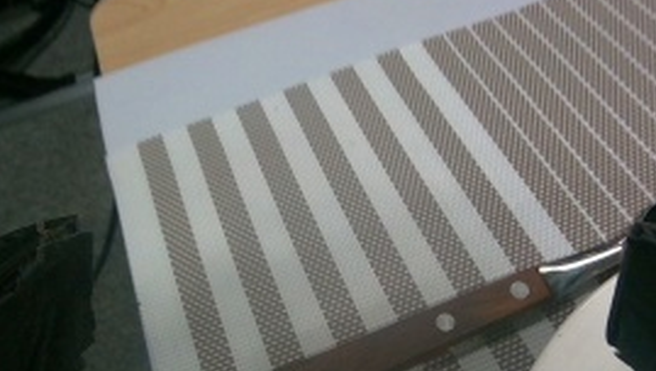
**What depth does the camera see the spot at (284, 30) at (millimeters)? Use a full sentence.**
From the viewpoint of this photo, the spot at (284, 30) is 263 millimeters away.

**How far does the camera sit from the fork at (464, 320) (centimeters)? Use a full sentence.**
The range from the camera to the fork at (464, 320) is 17.0 centimeters.

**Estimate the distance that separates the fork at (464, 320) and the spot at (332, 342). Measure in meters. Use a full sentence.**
In the real scene, the fork at (464, 320) and the spot at (332, 342) are separated by 0.044 meters, point to point.

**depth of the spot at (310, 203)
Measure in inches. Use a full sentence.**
In this image, the depth of the spot at (310, 203) is roughly 8.1 inches.

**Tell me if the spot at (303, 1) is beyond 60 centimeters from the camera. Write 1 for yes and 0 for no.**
0

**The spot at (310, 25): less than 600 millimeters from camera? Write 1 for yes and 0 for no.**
1

